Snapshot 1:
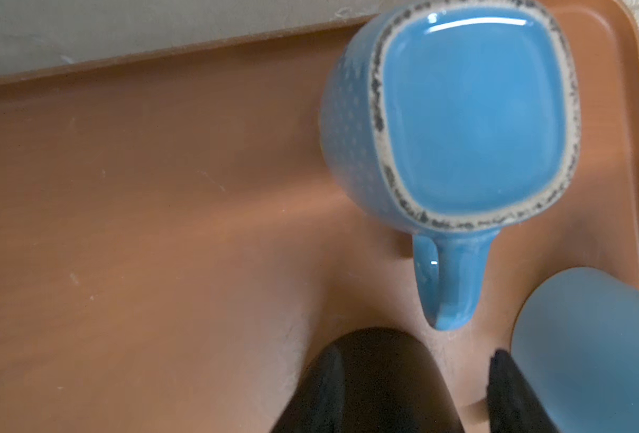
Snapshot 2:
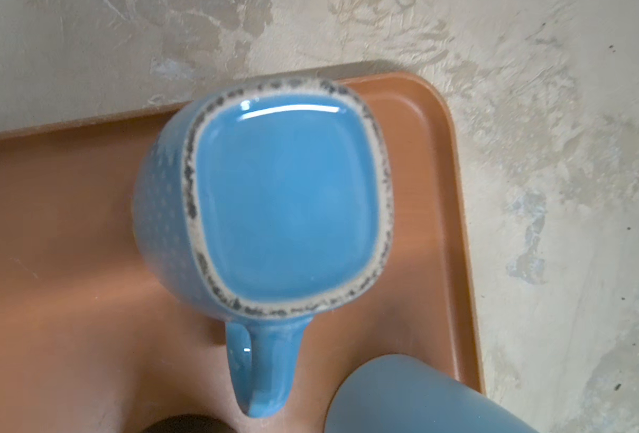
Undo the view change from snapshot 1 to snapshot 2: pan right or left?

Left.

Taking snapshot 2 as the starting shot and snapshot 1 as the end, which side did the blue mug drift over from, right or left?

Left.

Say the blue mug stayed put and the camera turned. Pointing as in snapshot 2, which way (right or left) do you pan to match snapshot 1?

Left.

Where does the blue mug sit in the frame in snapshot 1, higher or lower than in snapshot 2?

Higher.

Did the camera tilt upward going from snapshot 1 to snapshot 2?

Yes.

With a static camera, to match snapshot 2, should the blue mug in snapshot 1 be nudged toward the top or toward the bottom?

Toward the bottom.

